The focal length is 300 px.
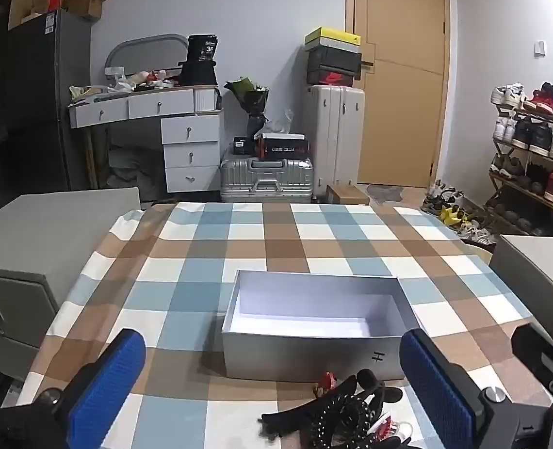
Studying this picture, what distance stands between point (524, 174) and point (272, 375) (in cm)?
169.5

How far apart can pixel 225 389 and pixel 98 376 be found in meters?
0.21

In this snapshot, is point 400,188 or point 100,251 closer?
point 100,251

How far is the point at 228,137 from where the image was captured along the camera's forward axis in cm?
200.7

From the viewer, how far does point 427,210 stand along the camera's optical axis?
1.78 metres

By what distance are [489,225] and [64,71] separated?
9.282 feet

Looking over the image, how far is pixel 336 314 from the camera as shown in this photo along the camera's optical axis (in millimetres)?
337

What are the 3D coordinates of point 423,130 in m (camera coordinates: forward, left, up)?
(2.155, -1.195, 0.792)

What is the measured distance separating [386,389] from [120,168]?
196.3 cm

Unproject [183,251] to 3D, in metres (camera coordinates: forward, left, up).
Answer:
(0.472, 0.152, -0.043)

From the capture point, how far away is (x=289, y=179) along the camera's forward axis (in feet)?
4.96

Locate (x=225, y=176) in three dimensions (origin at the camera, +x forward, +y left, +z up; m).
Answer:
(1.494, 0.259, 0.245)

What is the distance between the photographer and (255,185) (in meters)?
1.51

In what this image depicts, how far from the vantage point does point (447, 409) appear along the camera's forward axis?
0.206 feet

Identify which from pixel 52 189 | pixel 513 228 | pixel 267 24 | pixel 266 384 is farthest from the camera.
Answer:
pixel 267 24

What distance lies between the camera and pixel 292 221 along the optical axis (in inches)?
23.42

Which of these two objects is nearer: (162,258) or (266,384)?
(266,384)

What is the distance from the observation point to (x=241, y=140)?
1.61 m

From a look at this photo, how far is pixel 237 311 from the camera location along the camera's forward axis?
0.32 m

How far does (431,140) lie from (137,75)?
2.24m

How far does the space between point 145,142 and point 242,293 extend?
6.484 ft

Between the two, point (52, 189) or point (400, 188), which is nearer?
point (52, 189)

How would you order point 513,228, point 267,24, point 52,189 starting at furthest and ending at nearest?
1. point 267,24
2. point 52,189
3. point 513,228
